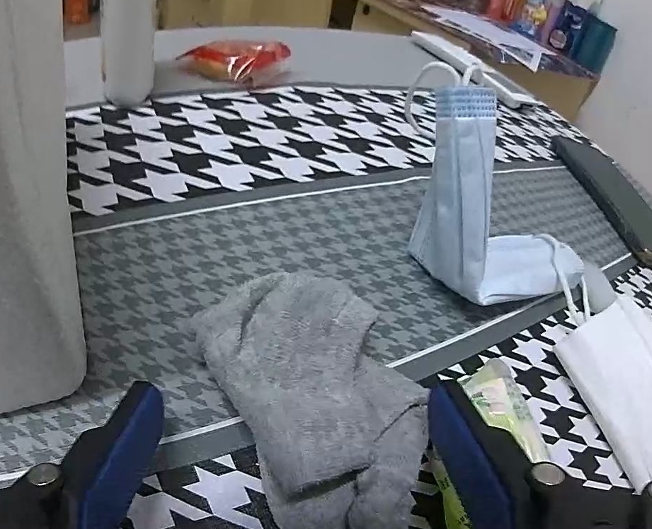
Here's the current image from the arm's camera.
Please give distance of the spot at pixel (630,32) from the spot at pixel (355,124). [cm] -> 104.4 cm
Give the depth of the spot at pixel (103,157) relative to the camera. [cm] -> 21.6 cm
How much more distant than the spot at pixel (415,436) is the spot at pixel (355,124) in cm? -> 17.5 cm
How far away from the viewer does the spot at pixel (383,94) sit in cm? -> 35.4 cm
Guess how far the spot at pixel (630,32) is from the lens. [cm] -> 79.8 cm
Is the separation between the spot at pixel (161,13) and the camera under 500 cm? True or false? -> true
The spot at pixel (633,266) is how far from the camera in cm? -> 26.8 cm
